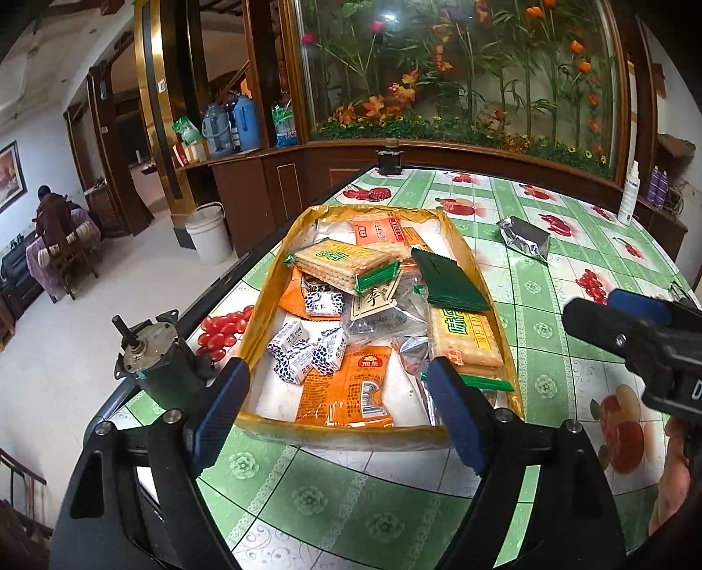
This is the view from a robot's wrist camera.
The real-world distance between the dark jar @ x=388, y=160 and the orange packet @ x=351, y=386 is approximately 58.5 centimetres.
The depth of the small motor @ x=154, y=360 is 15.8 centimetres.
The nearer to the camera, of the dark green packet @ x=448, y=281 and point x=289, y=169, is the dark green packet @ x=448, y=281.
